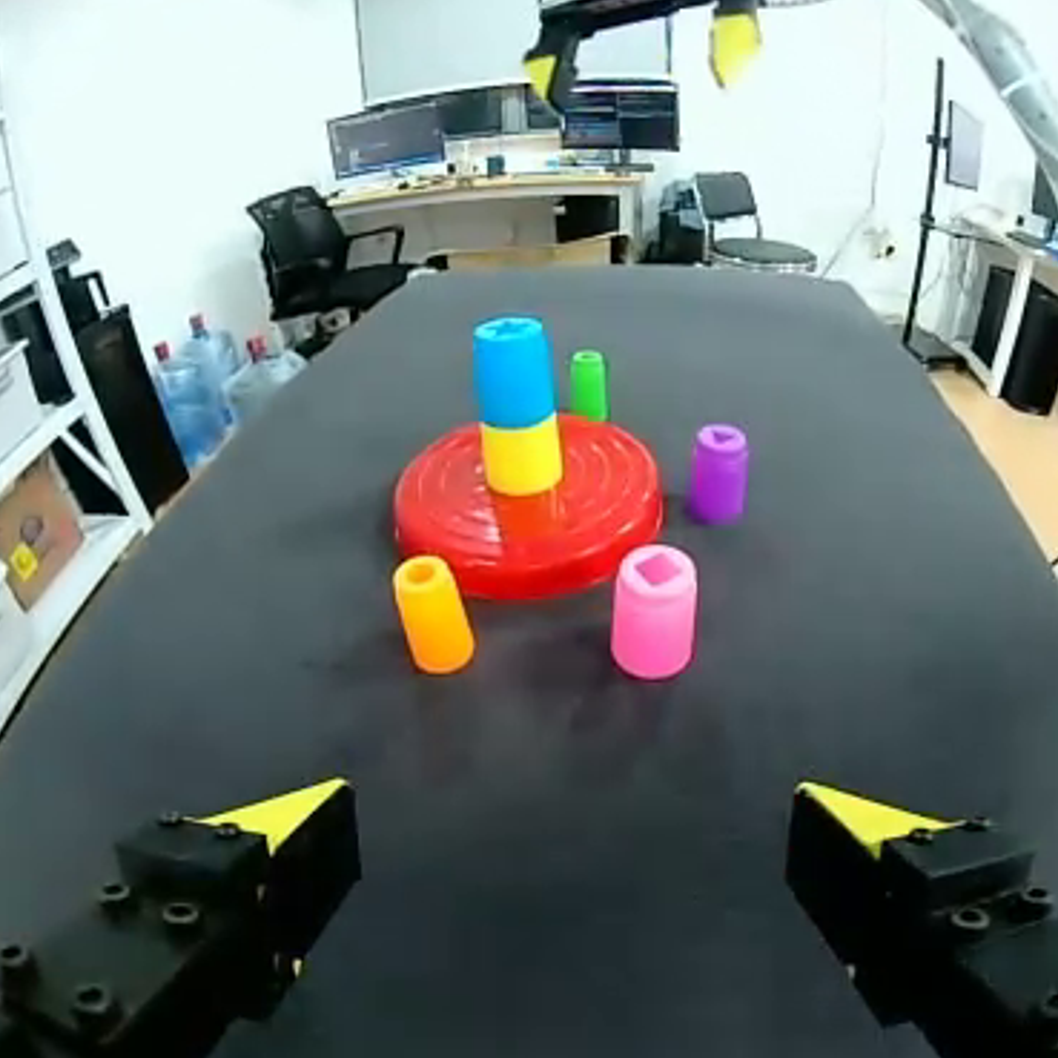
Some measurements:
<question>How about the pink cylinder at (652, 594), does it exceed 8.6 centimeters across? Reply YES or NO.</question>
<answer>NO</answer>
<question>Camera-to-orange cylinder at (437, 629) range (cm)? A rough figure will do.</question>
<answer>Looking through the camera, the orange cylinder at (437, 629) is about 28 centimeters away.</answer>
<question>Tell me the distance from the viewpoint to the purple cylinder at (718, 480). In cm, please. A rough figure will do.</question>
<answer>The distance between the lens and the purple cylinder at (718, 480) is 35 centimeters.</answer>
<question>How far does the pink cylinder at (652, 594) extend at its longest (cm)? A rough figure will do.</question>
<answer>The true length of the pink cylinder at (652, 594), not its pixel size, is 6 centimeters.</answer>
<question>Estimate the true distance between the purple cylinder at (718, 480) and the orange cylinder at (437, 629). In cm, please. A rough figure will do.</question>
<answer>The Euclidean distance from the purple cylinder at (718, 480) to the orange cylinder at (437, 629) measures 19 centimeters.</answer>
